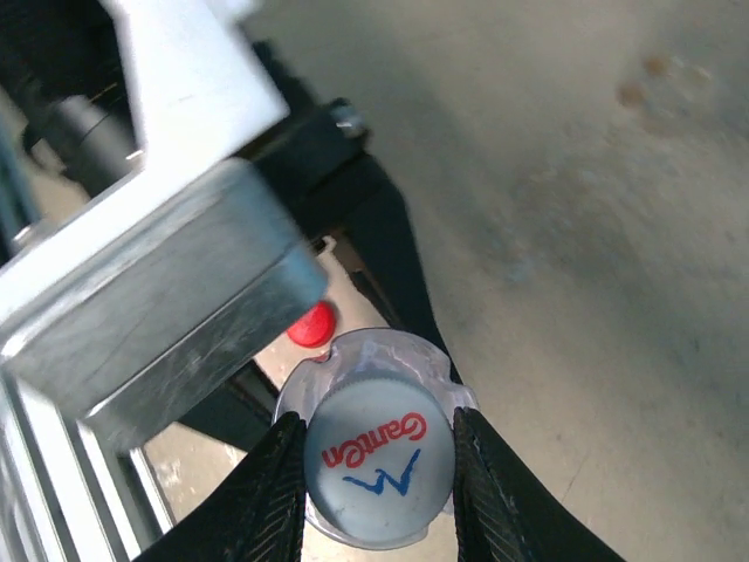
Hey, the gripper's getting a bit close to the small round red plastic cap at column 313, row 330 — which way should it scoot sideways to line up?
left
What is the depth of the small round red plastic cap at column 313, row 330 relative to the white cap at column 378, row 447, as seen from the camera: closer or farther?
farther
